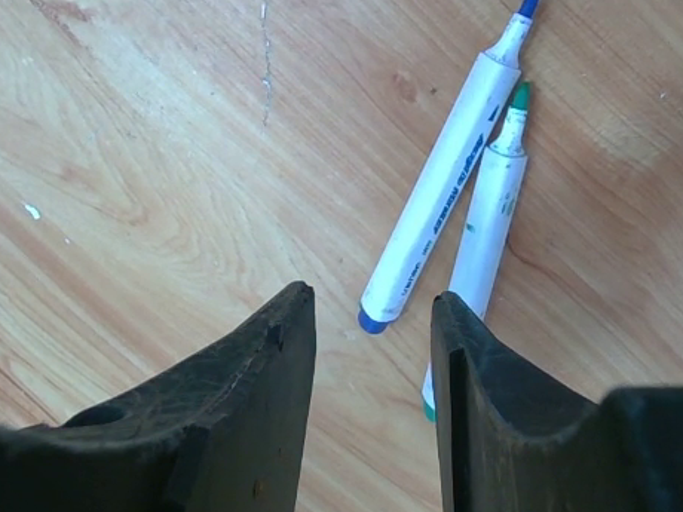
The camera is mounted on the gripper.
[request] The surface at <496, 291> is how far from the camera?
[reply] 200 mm.
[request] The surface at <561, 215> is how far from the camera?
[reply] 186 mm.
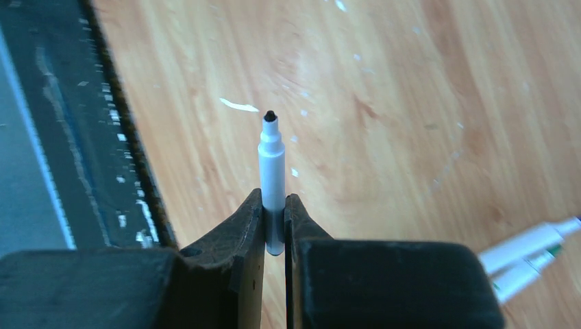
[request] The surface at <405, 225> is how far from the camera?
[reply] 210 mm.
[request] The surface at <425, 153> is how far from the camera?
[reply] 200 mm.
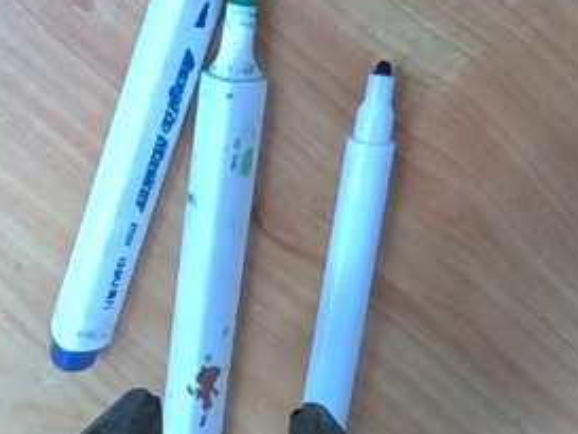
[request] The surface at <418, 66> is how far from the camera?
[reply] 172 mm.
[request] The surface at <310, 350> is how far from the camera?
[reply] 188 mm.
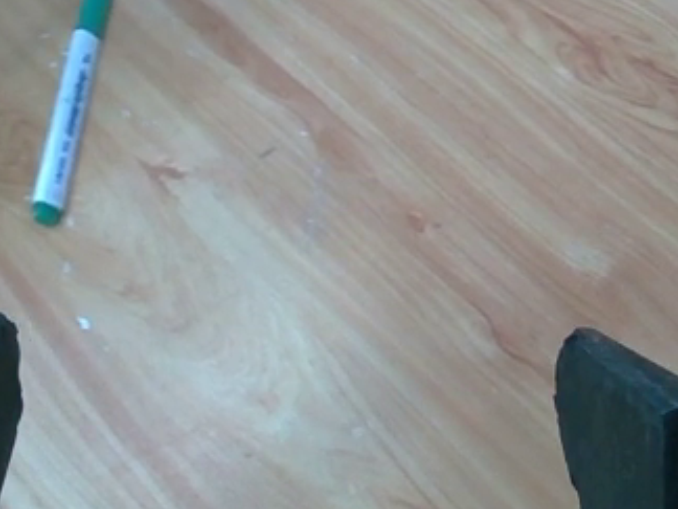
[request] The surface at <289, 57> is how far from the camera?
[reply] 395 mm.
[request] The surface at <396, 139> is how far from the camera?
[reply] 372 mm.
